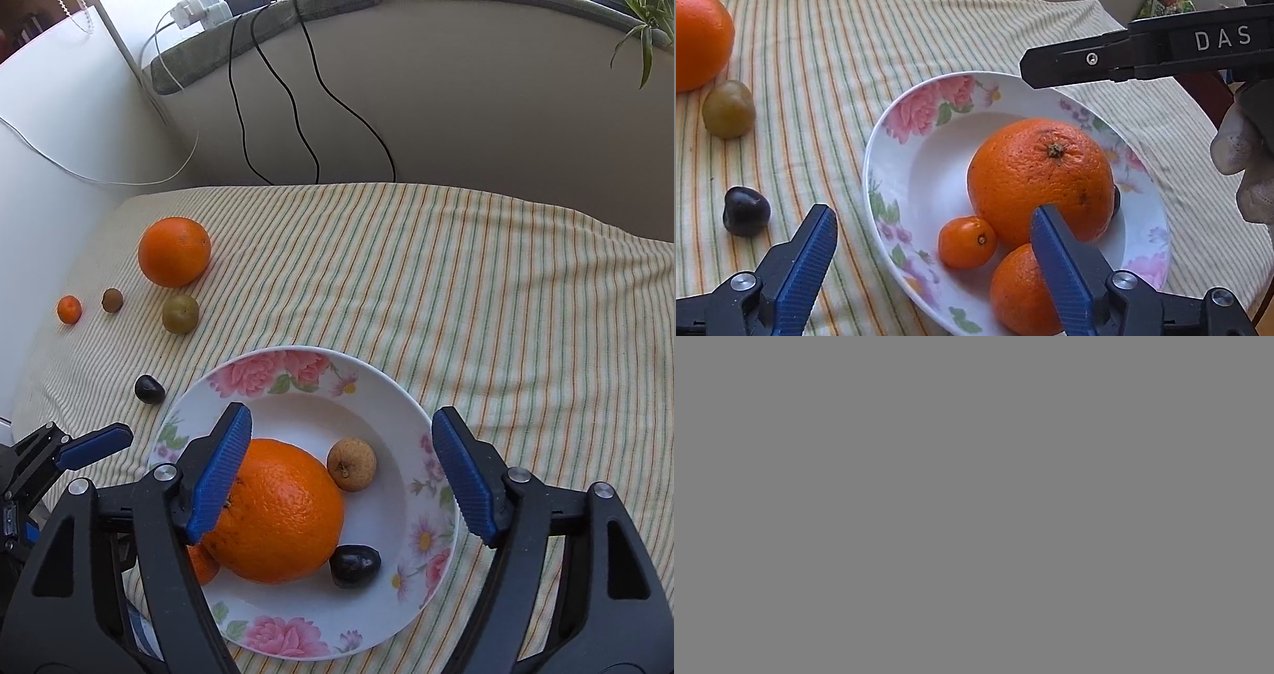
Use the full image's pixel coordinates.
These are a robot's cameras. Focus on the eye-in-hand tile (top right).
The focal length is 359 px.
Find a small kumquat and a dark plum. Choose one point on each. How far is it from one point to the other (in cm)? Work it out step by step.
Small kumquat: at (966, 241), depth ≈ 14.2 cm
Dark plum: at (746, 210), depth ≈ 13.9 cm
Gap in the image plane ≈ 9.7 cm
Depth gap = 14.2 - 13.9 = 0.3 cm
Total distance = √(gap in the image plane² + depth gap²) = √(9.7² + 0.3²) = 9.7 cm
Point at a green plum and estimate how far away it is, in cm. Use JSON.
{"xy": [728, 109], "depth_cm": 17.1}
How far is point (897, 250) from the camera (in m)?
0.134
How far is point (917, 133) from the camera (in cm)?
19.2
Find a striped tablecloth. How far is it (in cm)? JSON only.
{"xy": [883, 33], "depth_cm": 29.4}
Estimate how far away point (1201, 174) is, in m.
0.270
